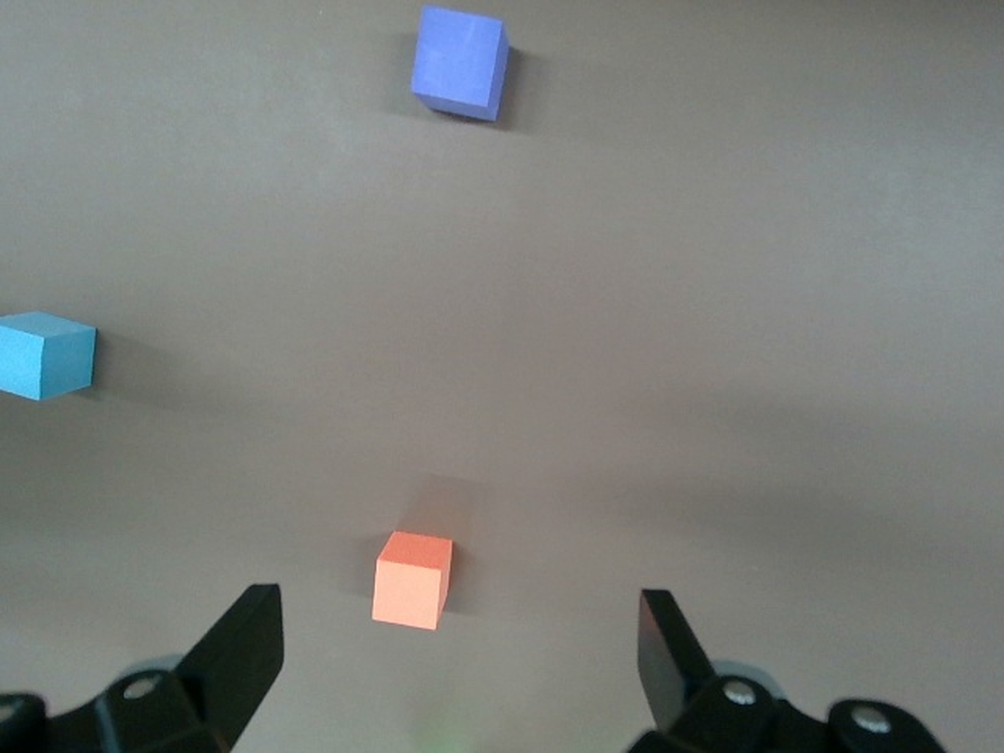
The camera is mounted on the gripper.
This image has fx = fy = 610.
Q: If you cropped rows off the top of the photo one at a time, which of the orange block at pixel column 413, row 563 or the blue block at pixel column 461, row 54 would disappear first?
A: the blue block
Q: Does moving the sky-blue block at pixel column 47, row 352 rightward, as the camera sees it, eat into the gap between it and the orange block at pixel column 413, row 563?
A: yes
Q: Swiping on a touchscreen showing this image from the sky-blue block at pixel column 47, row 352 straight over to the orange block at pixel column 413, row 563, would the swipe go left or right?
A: right
